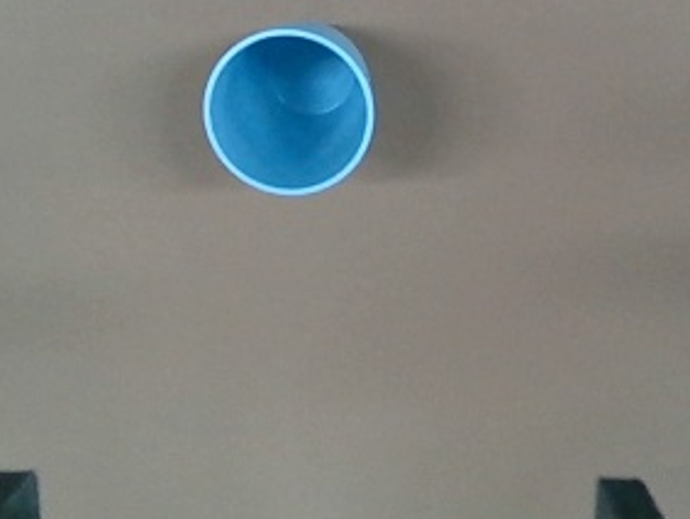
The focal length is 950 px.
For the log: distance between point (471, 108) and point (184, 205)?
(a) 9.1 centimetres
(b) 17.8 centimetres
b
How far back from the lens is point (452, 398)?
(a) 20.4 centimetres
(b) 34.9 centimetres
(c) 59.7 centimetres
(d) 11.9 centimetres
c
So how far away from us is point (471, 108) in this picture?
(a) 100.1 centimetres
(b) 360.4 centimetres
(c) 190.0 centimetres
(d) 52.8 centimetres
d
